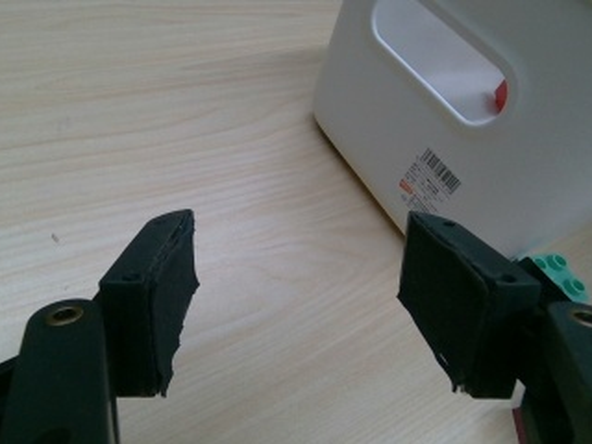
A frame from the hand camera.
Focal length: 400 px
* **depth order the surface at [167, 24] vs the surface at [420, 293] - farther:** surface at [167, 24]
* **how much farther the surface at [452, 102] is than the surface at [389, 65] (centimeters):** 14
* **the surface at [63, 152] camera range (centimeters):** 22
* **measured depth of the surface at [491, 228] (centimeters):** 20
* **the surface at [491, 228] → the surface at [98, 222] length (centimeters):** 20
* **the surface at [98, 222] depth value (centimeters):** 20
